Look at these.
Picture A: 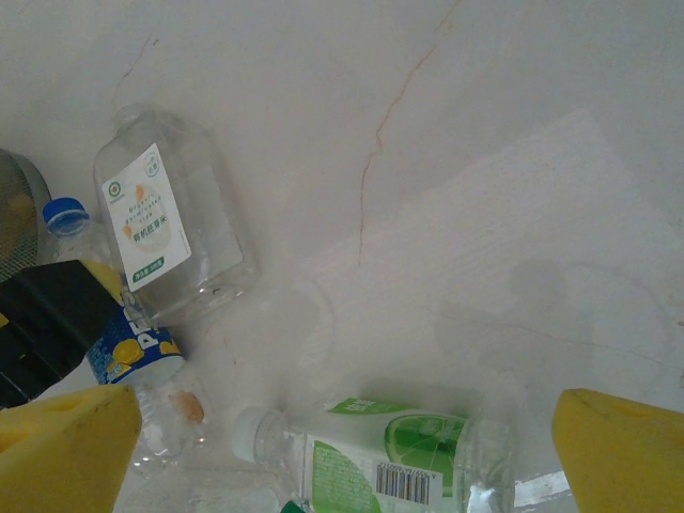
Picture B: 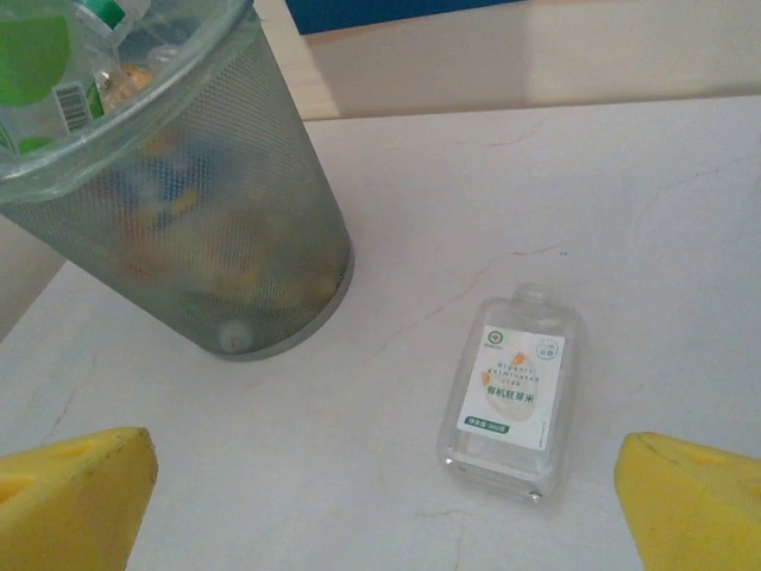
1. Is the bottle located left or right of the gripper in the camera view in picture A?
left
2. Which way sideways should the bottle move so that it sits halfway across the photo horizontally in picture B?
left
